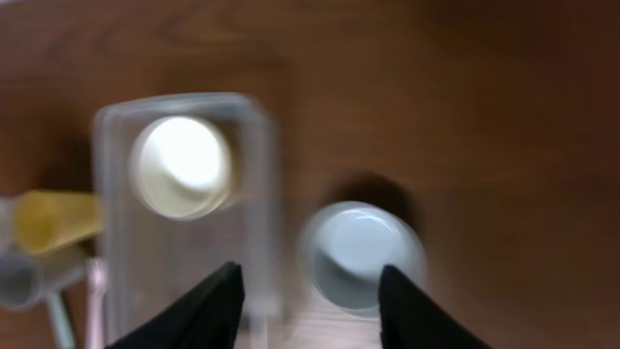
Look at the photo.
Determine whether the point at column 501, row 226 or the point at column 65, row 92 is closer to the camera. The point at column 501, row 226 sits closer.
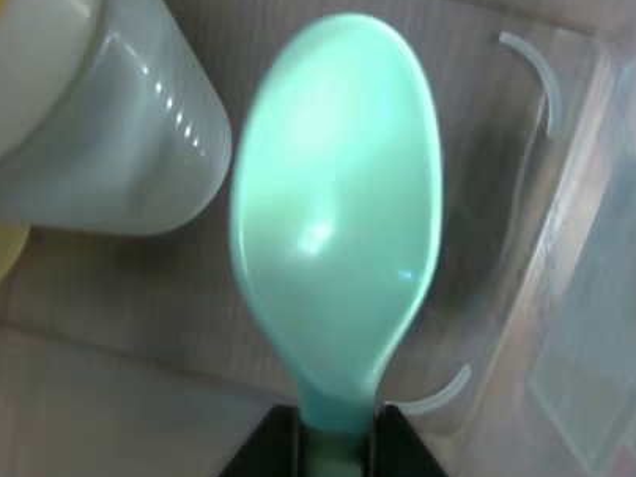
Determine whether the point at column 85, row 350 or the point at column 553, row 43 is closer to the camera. The point at column 553, row 43 sits closer.
